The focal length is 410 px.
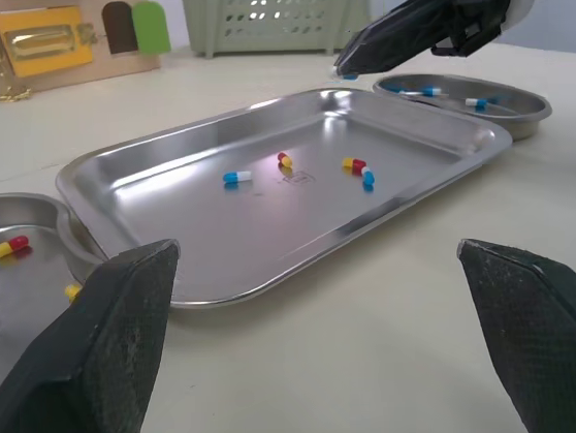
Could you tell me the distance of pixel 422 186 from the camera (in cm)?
23.9

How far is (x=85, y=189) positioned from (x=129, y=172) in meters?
0.046

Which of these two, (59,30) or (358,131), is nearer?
(358,131)

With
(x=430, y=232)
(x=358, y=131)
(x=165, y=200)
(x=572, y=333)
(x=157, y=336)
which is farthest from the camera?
(x=358, y=131)

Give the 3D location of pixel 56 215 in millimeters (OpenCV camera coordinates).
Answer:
(-137, -1, 238)

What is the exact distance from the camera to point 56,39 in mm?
535

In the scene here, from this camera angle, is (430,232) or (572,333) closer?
(572,333)

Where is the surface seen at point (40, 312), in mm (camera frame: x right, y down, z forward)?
(-122, 47, 199)

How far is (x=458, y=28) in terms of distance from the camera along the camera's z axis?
234mm

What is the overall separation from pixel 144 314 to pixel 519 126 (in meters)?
0.359

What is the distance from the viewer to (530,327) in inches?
2.96

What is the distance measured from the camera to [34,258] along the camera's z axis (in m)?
0.233

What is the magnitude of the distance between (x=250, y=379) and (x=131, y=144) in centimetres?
21.9

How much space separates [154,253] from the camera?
87 mm

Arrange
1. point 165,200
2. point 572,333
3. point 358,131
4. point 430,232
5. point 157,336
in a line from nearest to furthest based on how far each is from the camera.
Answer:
point 572,333 → point 157,336 → point 430,232 → point 165,200 → point 358,131

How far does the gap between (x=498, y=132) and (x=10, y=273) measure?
33.7cm

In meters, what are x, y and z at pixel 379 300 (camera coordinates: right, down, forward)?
(0.043, 0.040, 0.193)

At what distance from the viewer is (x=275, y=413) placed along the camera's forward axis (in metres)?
0.147

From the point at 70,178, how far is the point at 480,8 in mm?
274

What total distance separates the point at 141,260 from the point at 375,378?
0.369 feet

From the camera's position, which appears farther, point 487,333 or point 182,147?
point 182,147

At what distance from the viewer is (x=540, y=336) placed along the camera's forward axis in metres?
0.072

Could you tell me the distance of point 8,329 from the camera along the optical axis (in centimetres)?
19.0
